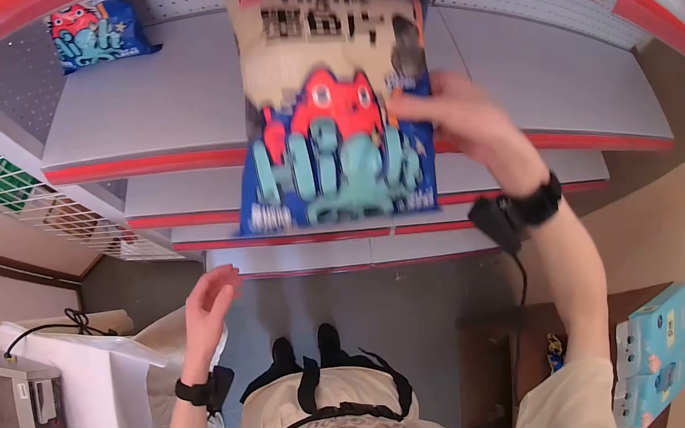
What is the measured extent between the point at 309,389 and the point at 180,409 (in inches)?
8.06

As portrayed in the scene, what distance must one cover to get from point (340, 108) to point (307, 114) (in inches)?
1.00

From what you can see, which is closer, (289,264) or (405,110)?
(405,110)

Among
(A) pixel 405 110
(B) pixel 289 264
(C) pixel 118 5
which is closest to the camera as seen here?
(A) pixel 405 110

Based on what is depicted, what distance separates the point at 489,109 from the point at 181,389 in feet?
1.647

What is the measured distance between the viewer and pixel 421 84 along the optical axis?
290 mm

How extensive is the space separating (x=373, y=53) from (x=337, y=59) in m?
0.035

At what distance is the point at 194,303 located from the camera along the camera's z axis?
41.6 cm

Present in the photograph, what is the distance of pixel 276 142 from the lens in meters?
0.246

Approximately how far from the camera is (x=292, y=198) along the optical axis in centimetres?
26.4

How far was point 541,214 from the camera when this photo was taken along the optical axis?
0.928 feet

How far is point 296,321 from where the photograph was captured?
1.427 meters

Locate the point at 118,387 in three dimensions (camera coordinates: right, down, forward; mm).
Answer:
(-434, 364, 493)

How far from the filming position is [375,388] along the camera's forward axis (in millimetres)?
519

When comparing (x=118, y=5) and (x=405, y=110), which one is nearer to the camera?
(x=405, y=110)

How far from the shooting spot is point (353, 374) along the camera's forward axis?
557 millimetres

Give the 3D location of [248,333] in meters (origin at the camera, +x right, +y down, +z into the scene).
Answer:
(-0.403, 0.532, 1.367)

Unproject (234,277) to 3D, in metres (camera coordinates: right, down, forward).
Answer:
(-0.158, 0.096, 0.469)

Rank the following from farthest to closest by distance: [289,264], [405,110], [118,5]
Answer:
[289,264]
[118,5]
[405,110]

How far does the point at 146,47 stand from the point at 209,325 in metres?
0.429

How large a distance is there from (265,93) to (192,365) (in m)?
0.367

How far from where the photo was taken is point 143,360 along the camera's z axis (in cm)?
55.6
